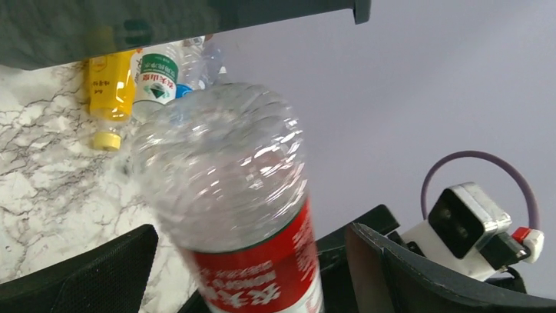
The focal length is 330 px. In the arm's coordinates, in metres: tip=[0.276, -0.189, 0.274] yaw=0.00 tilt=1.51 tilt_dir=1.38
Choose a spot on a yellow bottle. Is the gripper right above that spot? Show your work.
Yellow bottle: pixel (112, 86)
Going straight down, the gripper lands: left of the picture
Offset right in the picture ≈ 0.096 m
Offset up in the picture ≈ 0.253 m
Picture right, in the arm's axes = (cos(yaw), sin(yaw)) = (cos(0.00), sin(0.00)) = (1.000, 0.000)
Picture up, in the arm's axes = (-sin(yaw), cos(yaw)) = (0.000, 1.000)
Move = offset right * picture right + offset up * picture up = 0.096 * (1.000, 0.000) + 0.253 * (0.000, 1.000) = (0.096, 0.253) m
Goal = tip + move = (0.276, -0.189) + (0.096, 0.253) = (0.372, 0.064) m
Length of the move = sqrt(0.096^2 + 0.253^2) = 0.271 m
Lined up (within 0.02 m)? 0.271 >= 0.02, so no
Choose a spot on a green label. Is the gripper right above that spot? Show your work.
Green label: pixel (157, 63)
Going straight down, the gripper lands: left of the picture
Offset right in the picture ≈ 0.157 m
Offset up in the picture ≈ 0.359 m
Picture right, in the arm's axes = (cos(yaw), sin(yaw)) = (cos(0.00), sin(0.00)) = (1.000, 0.000)
Picture up, in the arm's axes = (-sin(yaw), cos(yaw)) = (0.000, 1.000)
Move = offset right * picture right + offset up * picture up = 0.157 * (1.000, 0.000) + 0.359 * (0.000, 1.000) = (0.157, 0.359) m
Goal = tip + move = (0.276, -0.189) + (0.157, 0.359) = (0.433, 0.170) m
Length of the move = sqrt(0.157^2 + 0.359^2) = 0.392 m
Lined up (within 0.02 m)? 0.392 >= 0.02, so no
